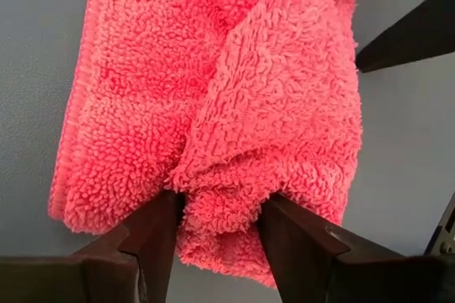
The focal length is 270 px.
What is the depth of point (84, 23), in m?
0.10
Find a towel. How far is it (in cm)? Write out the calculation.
Pixel: (214, 114)
Edges: (70, 95), (357, 152)
Span in pixels = sqrt((357 - 70)^2 + (152 - 95)^2) = 293 px
Real span ≈ 10.1 cm
Distance = focal length * real span / span in pixels = 270 * 10.1 / 293 = 9.3 cm
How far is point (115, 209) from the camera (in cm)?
9.4
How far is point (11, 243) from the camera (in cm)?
10.5
